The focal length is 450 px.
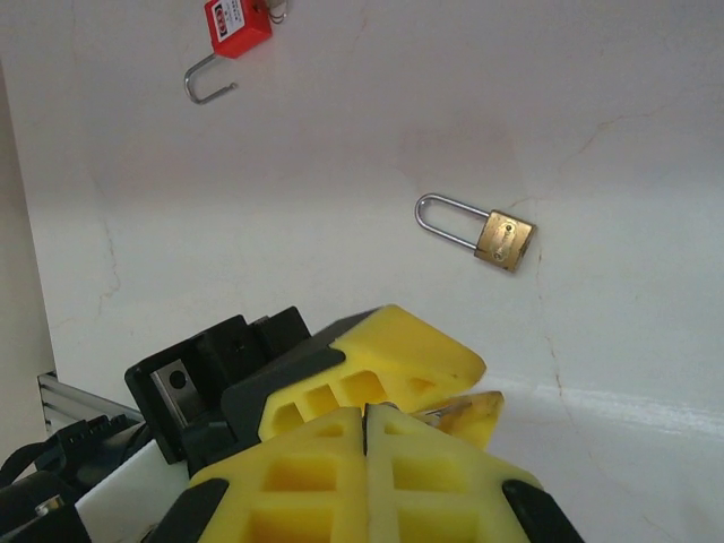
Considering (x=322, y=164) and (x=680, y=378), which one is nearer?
(x=680, y=378)

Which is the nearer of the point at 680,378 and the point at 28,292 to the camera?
the point at 680,378

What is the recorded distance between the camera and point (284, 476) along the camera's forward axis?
73mm

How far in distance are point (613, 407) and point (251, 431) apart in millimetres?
214

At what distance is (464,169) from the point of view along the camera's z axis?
0.890 feet

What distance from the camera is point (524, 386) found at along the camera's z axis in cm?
27.3

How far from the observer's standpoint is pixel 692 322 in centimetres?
22.2

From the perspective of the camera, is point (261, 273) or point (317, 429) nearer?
point (317, 429)

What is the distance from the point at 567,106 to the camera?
236mm

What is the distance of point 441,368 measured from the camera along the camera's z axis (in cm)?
11.7

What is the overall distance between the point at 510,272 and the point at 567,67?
115mm

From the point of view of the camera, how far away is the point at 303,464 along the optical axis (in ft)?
0.24

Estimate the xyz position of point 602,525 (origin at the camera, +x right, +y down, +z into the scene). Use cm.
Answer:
(14.4, 15.1, 26.2)

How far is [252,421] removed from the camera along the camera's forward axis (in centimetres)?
12.5

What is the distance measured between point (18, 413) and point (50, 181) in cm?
35.4

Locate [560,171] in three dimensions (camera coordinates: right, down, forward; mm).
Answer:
(110, -55, 243)

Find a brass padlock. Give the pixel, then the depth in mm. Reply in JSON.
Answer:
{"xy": [503, 240], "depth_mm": 254}

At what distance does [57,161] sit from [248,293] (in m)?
0.34
